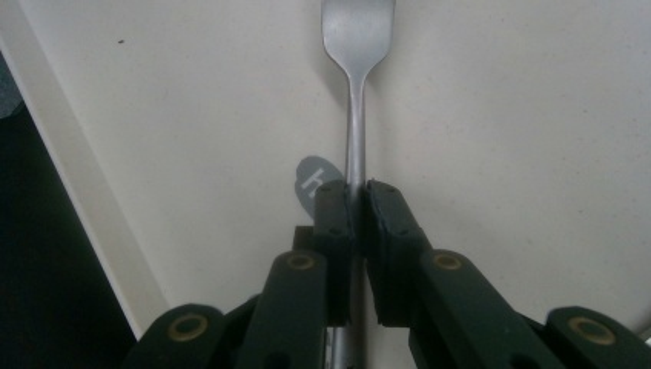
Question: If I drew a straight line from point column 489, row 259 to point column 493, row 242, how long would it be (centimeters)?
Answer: 0.6cm

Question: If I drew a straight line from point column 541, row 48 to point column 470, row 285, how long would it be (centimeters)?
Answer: 9.2cm

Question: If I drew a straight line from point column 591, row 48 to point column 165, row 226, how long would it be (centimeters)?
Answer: 16.6cm

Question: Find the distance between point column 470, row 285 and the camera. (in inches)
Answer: 2.5in

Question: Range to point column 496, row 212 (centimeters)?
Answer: 11.1cm

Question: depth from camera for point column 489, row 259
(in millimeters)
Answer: 111mm

